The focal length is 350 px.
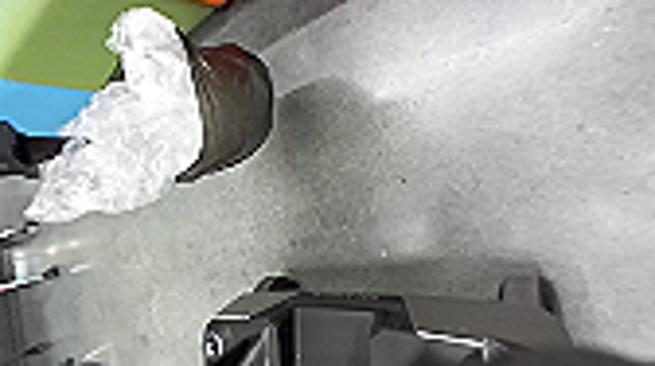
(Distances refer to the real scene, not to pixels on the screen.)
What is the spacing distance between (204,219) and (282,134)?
44.0 centimetres

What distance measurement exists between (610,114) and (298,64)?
655mm

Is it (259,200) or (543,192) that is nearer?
(543,192)

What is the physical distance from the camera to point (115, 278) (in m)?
1.553

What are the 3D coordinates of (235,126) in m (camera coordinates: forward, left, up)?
(0.646, 0.166, 0.104)

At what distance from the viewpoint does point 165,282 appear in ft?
4.336

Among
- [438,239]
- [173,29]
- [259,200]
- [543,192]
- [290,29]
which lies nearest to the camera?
[173,29]

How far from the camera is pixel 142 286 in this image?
4.659ft

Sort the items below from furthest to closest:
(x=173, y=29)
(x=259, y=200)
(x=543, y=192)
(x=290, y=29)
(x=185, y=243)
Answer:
(x=185, y=243) > (x=259, y=200) > (x=290, y=29) > (x=543, y=192) > (x=173, y=29)

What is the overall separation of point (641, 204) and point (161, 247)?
1.367 metres

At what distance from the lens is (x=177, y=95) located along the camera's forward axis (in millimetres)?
540

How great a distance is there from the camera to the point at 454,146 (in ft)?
2.320

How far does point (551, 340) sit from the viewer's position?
450 millimetres

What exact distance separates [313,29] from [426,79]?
0.320m

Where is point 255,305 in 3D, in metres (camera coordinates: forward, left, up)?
(0.733, 0.148, -0.256)

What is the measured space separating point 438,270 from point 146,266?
1.164 m

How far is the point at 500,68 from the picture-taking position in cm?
65.4

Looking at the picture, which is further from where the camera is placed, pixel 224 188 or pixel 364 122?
pixel 224 188

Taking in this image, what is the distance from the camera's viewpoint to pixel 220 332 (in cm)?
72.1

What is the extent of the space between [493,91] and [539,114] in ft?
0.300

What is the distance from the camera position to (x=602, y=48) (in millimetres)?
568

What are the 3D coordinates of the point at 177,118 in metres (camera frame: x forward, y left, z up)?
(0.543, 0.230, 0.099)

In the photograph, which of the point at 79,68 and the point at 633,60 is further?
the point at 79,68
